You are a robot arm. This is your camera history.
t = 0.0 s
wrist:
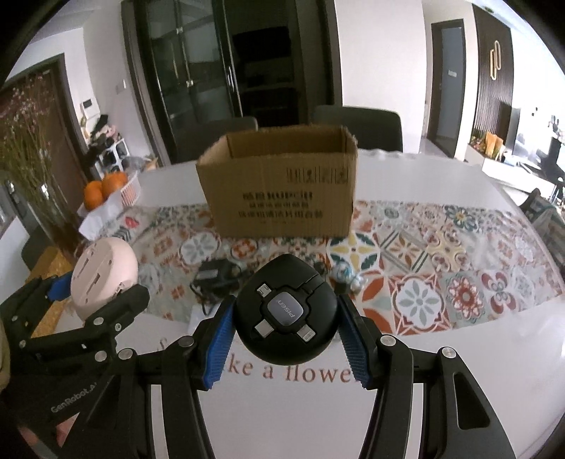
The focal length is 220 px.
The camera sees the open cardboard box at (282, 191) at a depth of 11.6 inches.
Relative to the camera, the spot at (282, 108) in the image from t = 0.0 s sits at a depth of 98.4 inches.
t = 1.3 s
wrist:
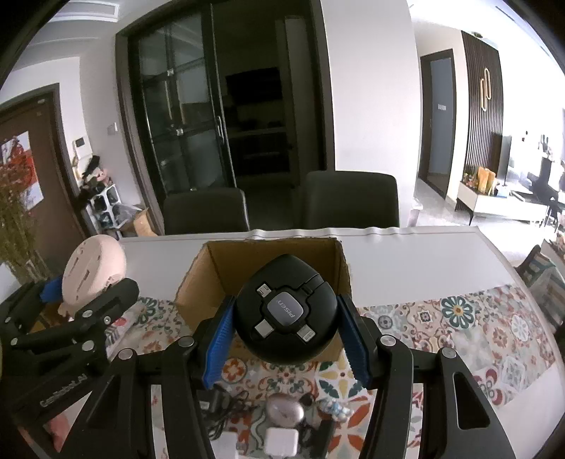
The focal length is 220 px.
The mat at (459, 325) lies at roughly 12.4 inches from the camera.
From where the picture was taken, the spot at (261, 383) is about 11.8 inches away.
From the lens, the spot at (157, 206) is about 66.5 inches away.
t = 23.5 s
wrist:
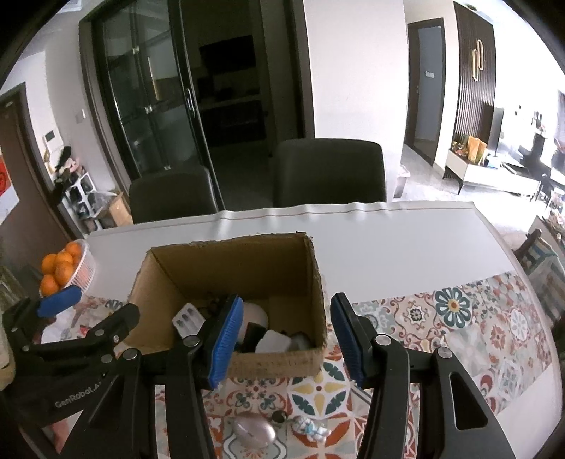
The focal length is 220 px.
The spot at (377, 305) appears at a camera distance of 13.6 inches.
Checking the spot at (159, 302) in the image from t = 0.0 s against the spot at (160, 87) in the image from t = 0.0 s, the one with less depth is the spot at (159, 302) in the image from t = 0.0 s.
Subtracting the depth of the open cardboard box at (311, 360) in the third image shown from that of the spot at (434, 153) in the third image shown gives 81.1 inches.
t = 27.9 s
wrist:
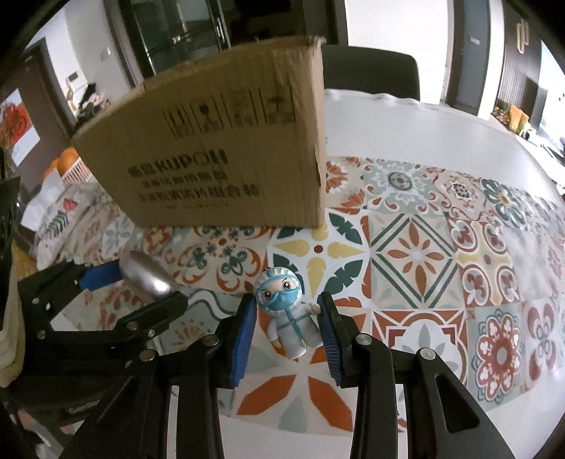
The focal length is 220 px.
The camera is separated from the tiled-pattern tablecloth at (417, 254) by 6.7 inches.
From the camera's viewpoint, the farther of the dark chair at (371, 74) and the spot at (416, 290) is the dark chair at (371, 74).
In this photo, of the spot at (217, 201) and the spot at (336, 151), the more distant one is the spot at (336, 151).
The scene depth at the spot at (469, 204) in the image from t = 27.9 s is 7.5 inches.
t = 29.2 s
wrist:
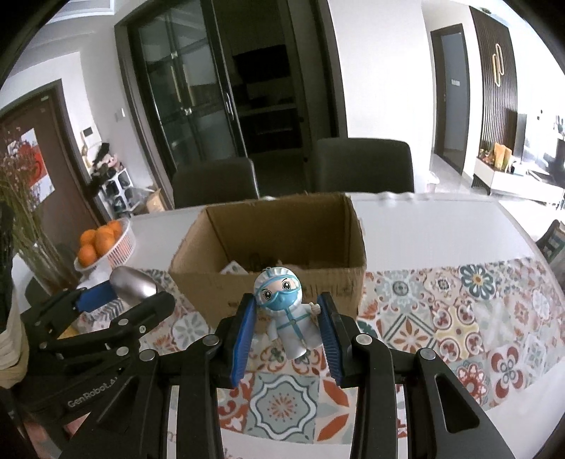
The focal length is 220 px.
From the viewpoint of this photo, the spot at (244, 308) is 4.1 inches away.
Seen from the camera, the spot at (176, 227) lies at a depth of 24.6 inches.
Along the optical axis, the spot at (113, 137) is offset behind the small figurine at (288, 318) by 47.8 inches.
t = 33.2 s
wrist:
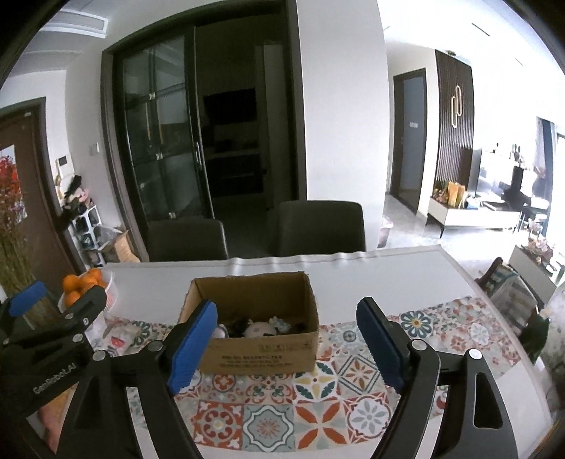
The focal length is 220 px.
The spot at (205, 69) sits 51.9 inches from the camera.
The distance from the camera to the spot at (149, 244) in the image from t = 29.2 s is 23.0 inches.
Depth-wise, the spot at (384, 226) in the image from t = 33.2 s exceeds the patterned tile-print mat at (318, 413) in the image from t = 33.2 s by 62.8 inches.
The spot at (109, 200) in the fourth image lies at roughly 11.9 inches from the camera.
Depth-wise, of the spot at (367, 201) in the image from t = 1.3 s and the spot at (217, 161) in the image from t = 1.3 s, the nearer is the spot at (367, 201) in the image from t = 1.3 s.
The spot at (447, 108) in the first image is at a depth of 86.1 inches.
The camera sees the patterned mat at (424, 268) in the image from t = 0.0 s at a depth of 11.7 inches.
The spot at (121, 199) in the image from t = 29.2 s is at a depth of 59.7 inches.
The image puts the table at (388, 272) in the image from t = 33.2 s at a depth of 24.8 inches.
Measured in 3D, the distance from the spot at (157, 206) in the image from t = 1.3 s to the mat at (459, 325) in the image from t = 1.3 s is 82.5 inches.
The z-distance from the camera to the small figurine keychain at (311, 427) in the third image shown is 7.9 inches.
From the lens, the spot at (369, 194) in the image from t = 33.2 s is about 59.1 inches away.
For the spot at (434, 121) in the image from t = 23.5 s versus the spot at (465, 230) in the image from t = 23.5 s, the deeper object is the spot at (434, 121) in the image from t = 23.5 s.
